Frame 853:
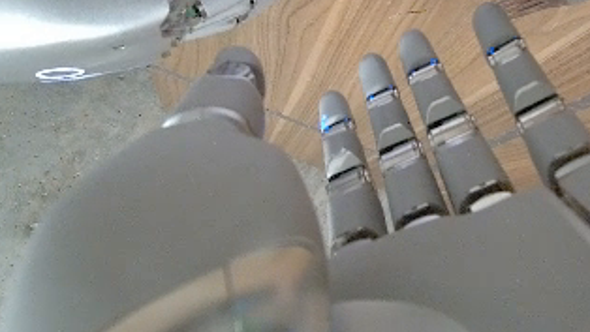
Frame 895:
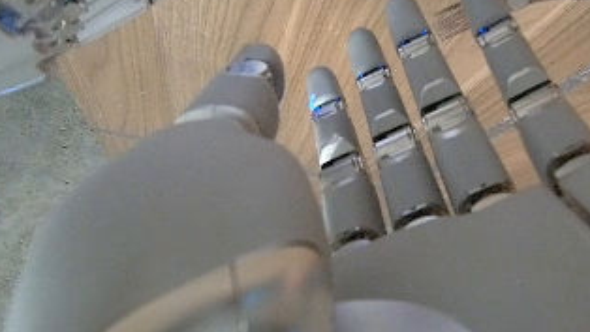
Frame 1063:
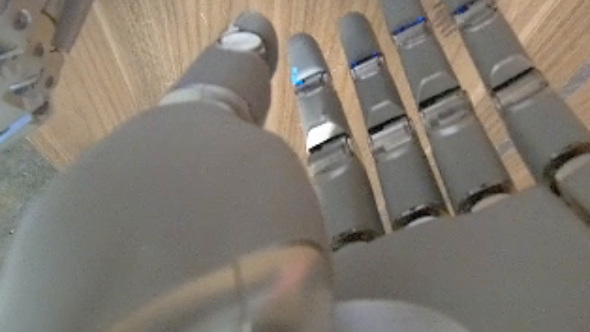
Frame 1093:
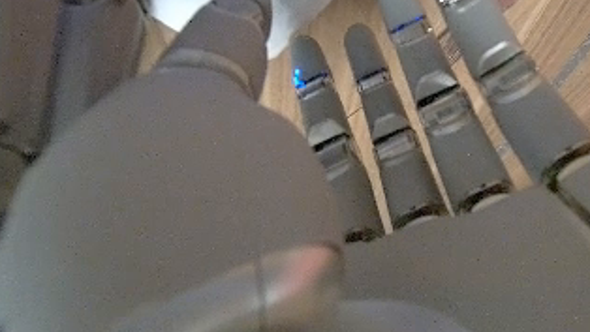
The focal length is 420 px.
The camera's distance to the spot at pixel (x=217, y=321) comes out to 5 cm.
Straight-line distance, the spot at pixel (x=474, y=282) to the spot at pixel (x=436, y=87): 8 cm.
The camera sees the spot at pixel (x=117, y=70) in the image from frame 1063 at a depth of 33 cm.
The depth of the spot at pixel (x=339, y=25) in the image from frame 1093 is 22 cm.
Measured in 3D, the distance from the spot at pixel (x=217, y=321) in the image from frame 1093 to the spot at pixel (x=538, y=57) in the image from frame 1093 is 32 cm.
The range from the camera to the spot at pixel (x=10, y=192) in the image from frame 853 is 84 cm.
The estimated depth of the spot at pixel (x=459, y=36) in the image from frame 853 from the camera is 34 cm.
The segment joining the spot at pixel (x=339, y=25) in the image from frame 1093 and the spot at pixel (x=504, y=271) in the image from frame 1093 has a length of 18 cm.
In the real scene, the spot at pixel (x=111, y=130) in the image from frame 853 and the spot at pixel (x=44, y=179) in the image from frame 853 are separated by 13 cm, point to point.
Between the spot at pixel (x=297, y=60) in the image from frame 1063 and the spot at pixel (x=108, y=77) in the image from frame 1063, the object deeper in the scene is the spot at pixel (x=108, y=77) in the image from frame 1063.
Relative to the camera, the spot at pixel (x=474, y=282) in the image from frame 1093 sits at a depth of 6 cm.
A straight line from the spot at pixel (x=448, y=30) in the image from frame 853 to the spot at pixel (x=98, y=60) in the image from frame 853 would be 27 cm long.
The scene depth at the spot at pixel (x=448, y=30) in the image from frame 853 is 34 cm.
